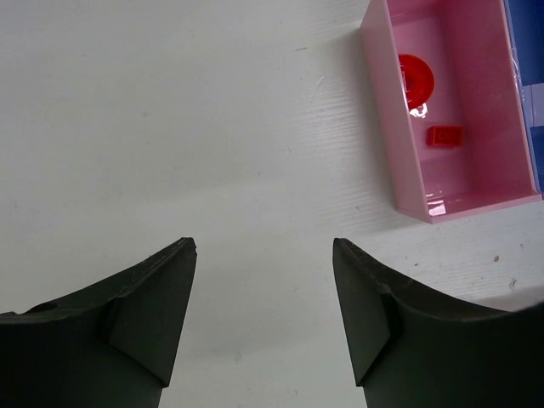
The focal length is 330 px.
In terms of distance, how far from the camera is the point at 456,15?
256mm

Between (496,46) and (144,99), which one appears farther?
(144,99)

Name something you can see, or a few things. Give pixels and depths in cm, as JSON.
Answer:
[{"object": "small red brick", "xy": [444, 135], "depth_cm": 27.9}]

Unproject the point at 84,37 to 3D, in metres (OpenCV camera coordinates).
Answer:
(-0.172, -0.155, 0.298)

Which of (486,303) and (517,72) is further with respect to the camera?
(486,303)

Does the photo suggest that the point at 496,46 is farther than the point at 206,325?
No

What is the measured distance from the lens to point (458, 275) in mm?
296

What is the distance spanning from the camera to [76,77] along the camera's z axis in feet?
0.990

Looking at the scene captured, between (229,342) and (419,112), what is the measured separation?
26.9 centimetres

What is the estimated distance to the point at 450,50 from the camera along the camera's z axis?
0.902ft

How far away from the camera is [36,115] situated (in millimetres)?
307

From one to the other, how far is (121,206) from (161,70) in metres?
0.130

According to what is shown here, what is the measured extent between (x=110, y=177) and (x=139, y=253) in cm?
7.6

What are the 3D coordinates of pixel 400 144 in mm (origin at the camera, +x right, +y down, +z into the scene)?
(94, -48, 248)

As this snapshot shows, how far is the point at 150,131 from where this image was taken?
30.2 cm

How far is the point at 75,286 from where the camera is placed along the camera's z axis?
0.318 meters

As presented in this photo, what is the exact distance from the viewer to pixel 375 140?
0.955 feet

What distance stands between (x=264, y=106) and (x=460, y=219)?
20.0cm
